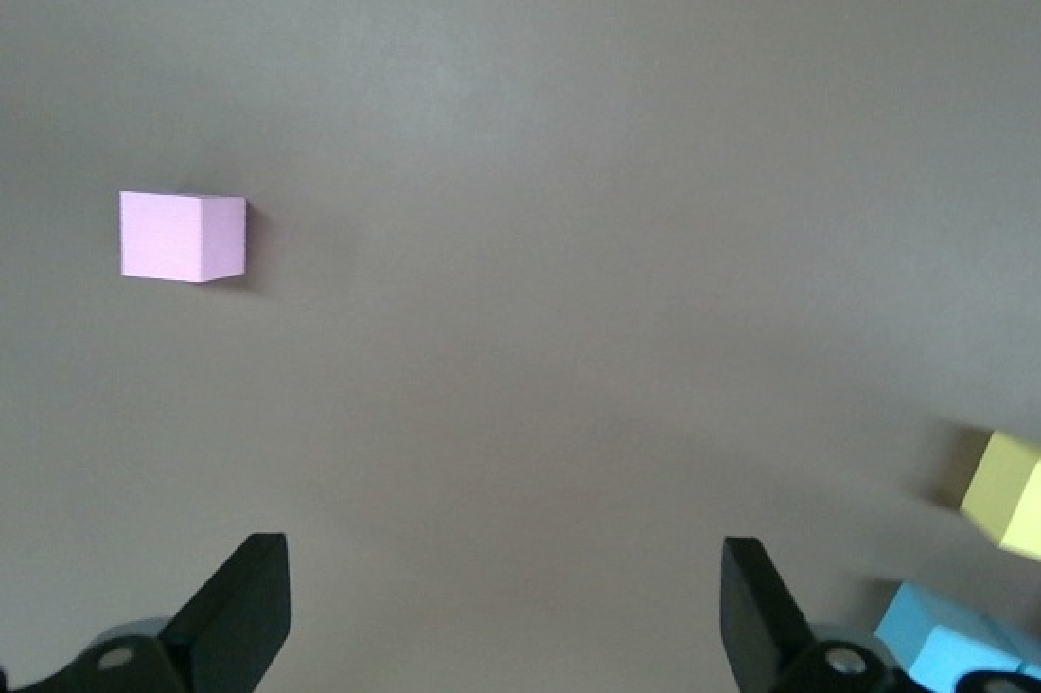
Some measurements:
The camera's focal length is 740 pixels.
What would you say the width of the pink cube at x=176, y=237 is?
59 millimetres
depth from camera for the yellow block at x=1040, y=500
470 millimetres
